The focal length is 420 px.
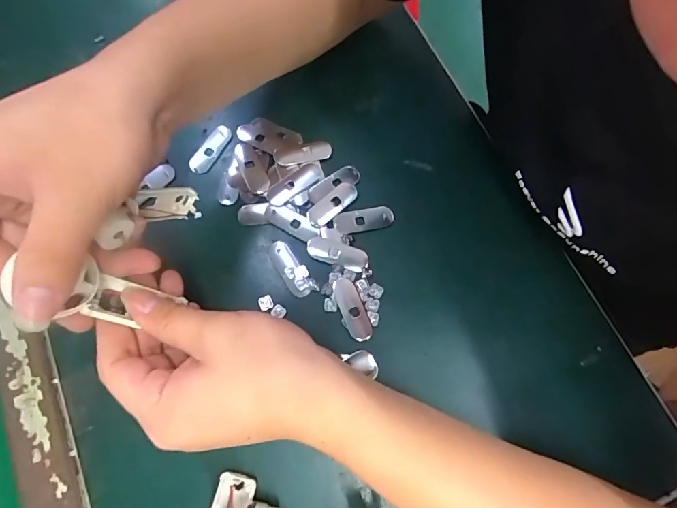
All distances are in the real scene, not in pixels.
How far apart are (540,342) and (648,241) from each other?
0.357ft

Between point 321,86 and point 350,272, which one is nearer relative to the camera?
point 350,272

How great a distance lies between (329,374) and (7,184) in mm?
180

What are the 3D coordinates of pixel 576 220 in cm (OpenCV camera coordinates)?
(15.9, -2.2, 27.9)

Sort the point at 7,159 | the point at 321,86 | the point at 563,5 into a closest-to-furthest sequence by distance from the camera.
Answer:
1. the point at 7,159
2. the point at 563,5
3. the point at 321,86

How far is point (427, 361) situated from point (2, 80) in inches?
17.96

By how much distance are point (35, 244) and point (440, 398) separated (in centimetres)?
27.1

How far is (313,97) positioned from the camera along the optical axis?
0.382 metres

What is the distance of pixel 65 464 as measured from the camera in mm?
294

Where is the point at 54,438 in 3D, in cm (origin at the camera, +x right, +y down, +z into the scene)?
(-20.2, 13.2, 29.8)

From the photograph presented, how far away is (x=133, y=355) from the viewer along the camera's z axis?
9.22 inches

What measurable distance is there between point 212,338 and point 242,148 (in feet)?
0.644

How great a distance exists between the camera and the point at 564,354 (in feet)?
1.057

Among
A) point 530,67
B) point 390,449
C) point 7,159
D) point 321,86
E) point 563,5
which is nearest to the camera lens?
point 7,159

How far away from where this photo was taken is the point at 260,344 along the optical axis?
0.730ft

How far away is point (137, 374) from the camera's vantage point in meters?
0.221

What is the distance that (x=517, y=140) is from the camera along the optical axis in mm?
370

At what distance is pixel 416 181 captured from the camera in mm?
366

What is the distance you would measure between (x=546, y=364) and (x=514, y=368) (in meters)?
0.024

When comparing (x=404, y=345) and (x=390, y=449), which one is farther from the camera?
(x=404, y=345)

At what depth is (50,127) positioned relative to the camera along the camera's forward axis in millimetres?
191

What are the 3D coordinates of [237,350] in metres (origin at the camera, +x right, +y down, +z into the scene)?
(-0.053, 0.050, 0.218)
